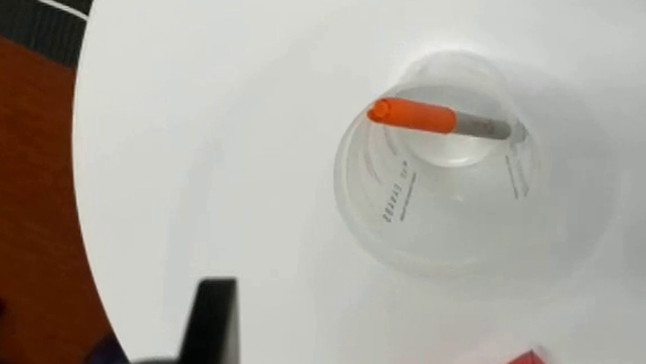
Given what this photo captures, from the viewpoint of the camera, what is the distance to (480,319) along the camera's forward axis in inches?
19.69

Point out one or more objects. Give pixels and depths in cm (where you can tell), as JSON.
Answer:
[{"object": "round white table", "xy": [228, 35], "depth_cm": 47.5}, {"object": "clear cup", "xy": [456, 232]}]

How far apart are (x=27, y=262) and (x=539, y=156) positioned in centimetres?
121.5

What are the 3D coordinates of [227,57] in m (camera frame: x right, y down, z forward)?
(-0.055, -0.072, 0.480)

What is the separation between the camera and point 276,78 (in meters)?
0.478

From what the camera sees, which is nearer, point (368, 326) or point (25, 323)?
point (368, 326)

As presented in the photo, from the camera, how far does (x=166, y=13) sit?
47.9cm

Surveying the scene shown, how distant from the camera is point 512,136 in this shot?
0.454 metres

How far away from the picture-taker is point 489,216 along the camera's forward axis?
47.5 cm

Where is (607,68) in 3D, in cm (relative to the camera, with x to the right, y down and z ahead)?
(14.7, -5.9, 43.7)

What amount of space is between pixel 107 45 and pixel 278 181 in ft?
0.425

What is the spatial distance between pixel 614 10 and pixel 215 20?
0.214 m

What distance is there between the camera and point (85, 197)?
0.536 metres

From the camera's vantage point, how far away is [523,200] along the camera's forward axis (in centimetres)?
46.8

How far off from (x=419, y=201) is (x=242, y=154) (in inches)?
4.33

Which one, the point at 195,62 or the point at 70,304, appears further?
the point at 70,304

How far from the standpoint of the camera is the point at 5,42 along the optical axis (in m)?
1.315

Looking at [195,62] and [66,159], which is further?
[66,159]
